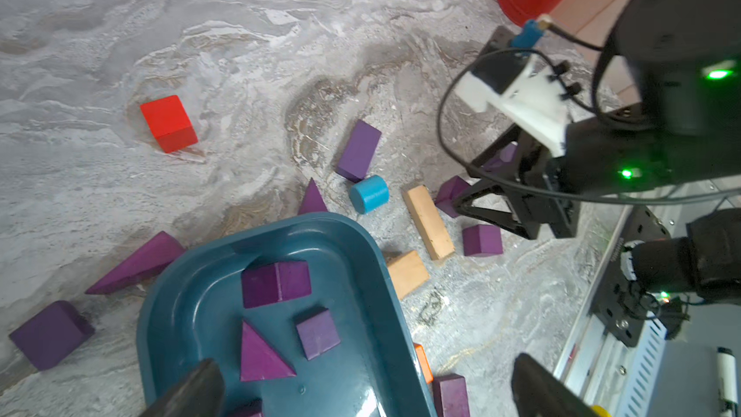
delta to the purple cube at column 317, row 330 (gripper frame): left by 0.041 m, down by 0.111 m and forward by 0.111 m
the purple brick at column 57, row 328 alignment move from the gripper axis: left by 0.208 m and down by 0.072 m
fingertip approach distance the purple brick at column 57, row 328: 0.078 m
